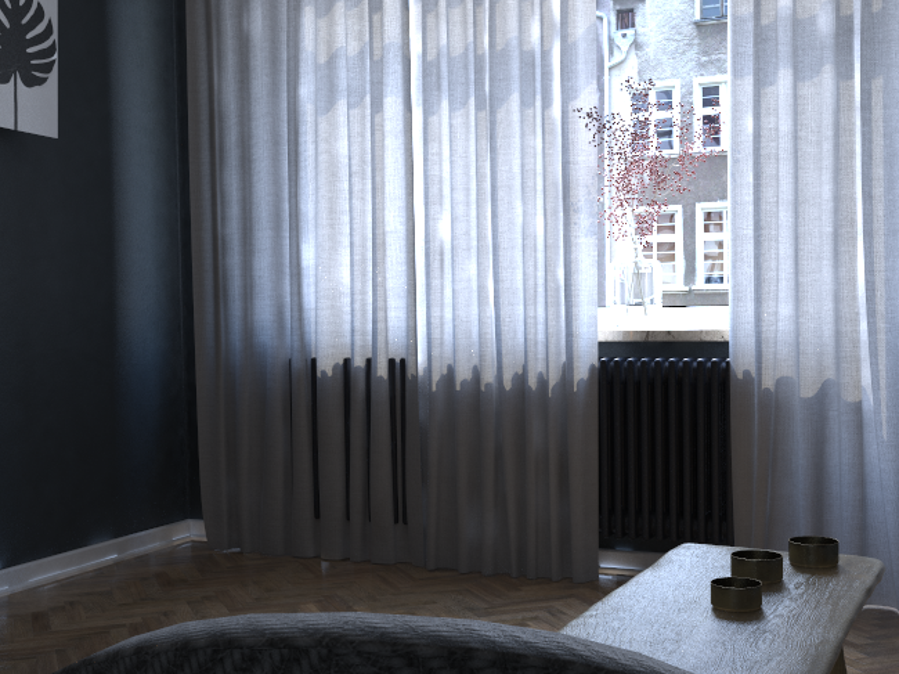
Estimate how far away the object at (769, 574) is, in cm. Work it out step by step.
Edge pixels: (710, 588), (838, 562)
Real size: about 17.9 cm
Size in pixels = sqrt((838 - 710)^2 + (588 - 562)^2) = 131 px
Focal length: about 1230 px
Distance = focal length * real size / size in pixels = 1230 * 17.9 / 131 = 168.1 cm
